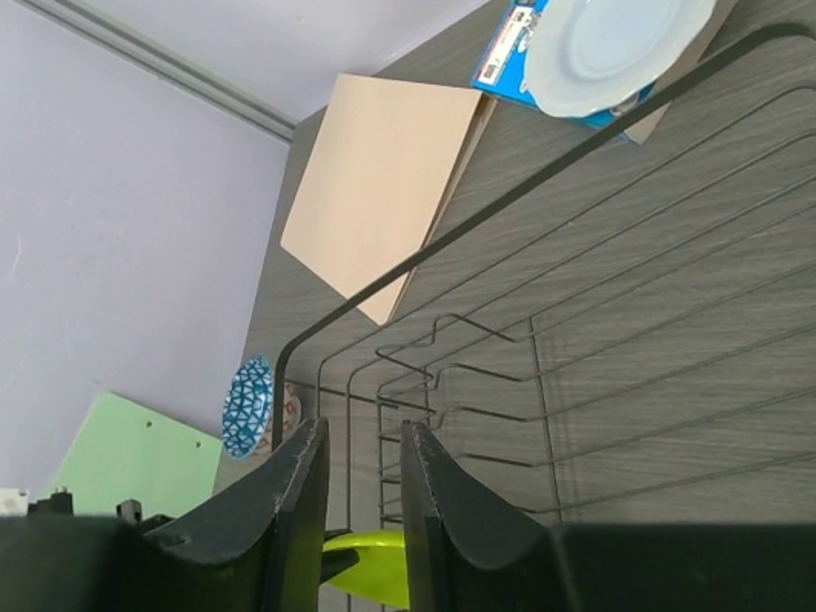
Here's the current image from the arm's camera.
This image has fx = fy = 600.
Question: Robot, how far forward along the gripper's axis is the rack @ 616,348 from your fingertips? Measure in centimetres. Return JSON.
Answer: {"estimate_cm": 17.6}

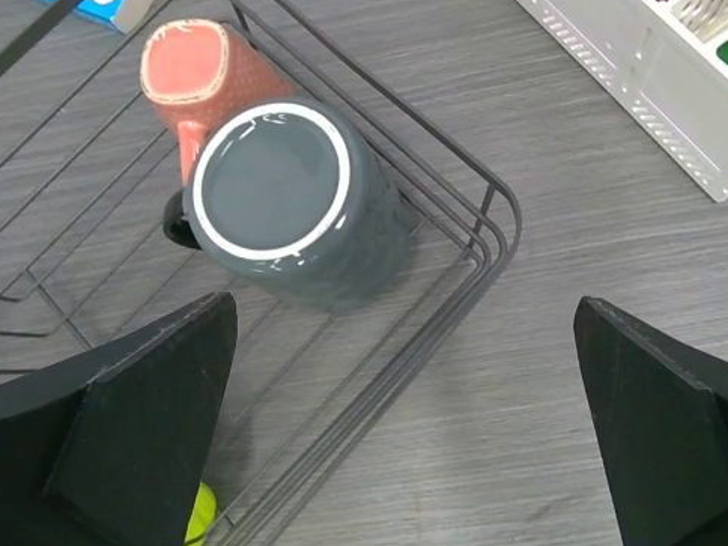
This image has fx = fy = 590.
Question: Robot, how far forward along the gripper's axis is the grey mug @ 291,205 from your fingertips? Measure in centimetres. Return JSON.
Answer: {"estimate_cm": 8.8}

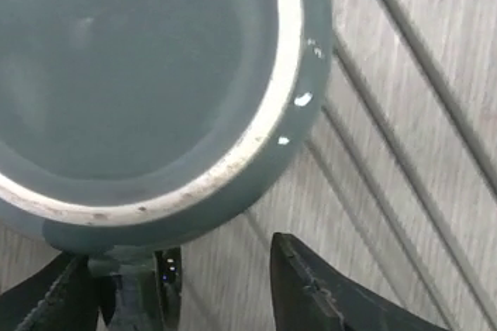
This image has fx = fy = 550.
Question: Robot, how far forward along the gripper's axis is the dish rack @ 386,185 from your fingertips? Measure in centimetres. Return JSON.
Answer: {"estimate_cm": 4.8}

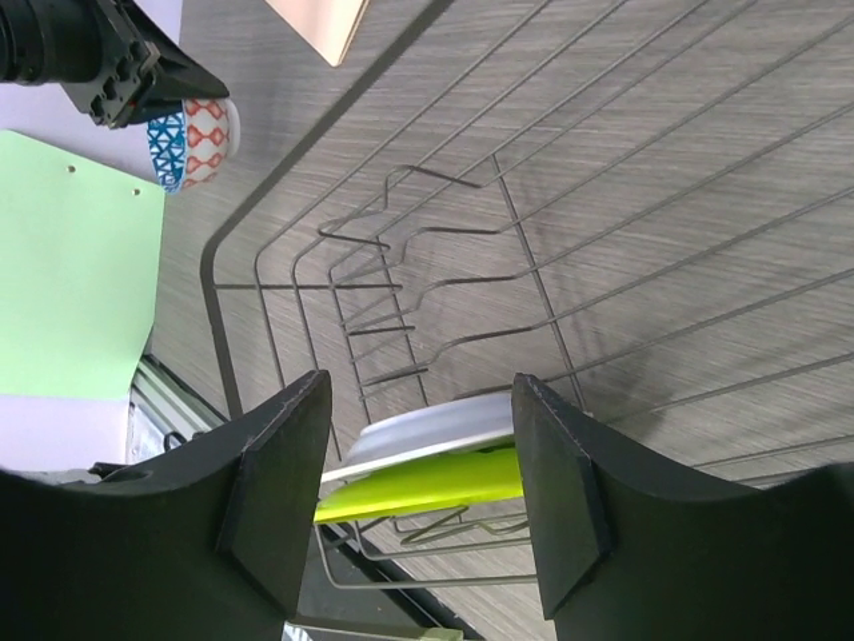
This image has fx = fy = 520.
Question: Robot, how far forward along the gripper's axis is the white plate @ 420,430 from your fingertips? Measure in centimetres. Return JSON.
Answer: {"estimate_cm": 2.4}

